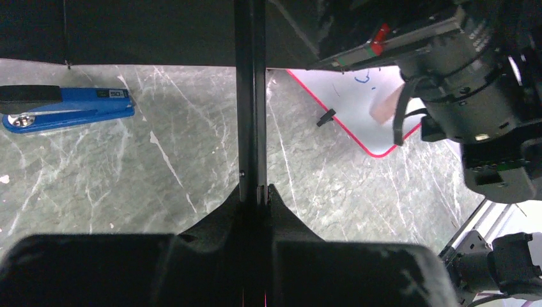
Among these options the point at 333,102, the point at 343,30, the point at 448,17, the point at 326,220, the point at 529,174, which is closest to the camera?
the point at 448,17

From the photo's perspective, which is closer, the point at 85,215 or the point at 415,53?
the point at 415,53

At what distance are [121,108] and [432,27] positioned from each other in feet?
1.327

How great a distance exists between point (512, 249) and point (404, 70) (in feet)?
1.383

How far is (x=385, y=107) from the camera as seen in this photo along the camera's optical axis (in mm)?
511

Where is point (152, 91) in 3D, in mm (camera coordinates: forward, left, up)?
(453, 194, 105)

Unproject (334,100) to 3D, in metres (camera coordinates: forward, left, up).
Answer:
(0.535, -0.125, 0.107)

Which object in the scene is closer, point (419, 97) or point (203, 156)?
point (419, 97)

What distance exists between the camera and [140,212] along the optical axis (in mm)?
369

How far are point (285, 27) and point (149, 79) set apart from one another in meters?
0.363

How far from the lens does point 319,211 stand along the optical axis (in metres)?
0.465

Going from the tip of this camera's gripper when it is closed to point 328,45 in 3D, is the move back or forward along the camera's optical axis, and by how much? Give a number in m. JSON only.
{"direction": "forward", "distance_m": 0.030}

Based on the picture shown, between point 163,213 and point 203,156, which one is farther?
point 203,156

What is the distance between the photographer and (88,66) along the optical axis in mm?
431

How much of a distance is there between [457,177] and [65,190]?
29.63 inches

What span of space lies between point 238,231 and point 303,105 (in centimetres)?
49.3

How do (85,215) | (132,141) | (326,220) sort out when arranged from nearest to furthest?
(85,215)
(132,141)
(326,220)

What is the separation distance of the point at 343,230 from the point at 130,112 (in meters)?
0.390

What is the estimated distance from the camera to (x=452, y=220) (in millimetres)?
566

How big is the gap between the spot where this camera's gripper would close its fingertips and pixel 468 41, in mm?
142

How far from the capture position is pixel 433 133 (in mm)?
229

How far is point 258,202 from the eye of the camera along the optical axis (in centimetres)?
9.8

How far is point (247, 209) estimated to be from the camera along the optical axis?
0.101 meters

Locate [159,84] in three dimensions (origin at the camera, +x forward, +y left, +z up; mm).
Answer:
(463, 187, 120)

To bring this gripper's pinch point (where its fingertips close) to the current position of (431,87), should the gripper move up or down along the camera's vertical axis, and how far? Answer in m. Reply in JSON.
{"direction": "up", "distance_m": 0.063}

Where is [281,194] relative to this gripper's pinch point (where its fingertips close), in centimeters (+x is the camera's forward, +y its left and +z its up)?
(30.5, -2.5, -4.6)

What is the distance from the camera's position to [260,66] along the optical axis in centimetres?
8.9
